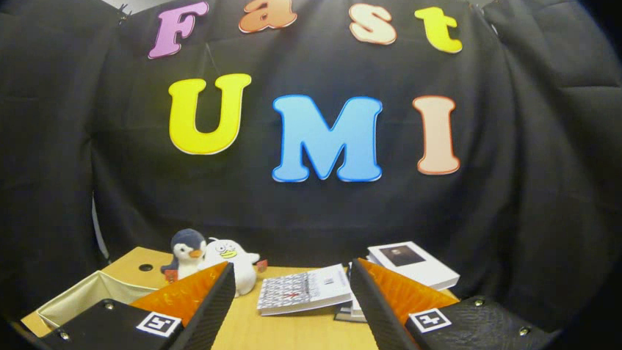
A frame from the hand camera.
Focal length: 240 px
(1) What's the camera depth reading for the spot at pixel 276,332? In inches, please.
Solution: 17.2
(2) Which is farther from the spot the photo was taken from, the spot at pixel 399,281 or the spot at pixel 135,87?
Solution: spot at pixel 135,87
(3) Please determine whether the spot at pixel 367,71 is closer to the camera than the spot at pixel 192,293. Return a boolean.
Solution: False
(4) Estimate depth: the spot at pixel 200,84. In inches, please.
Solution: 29.0
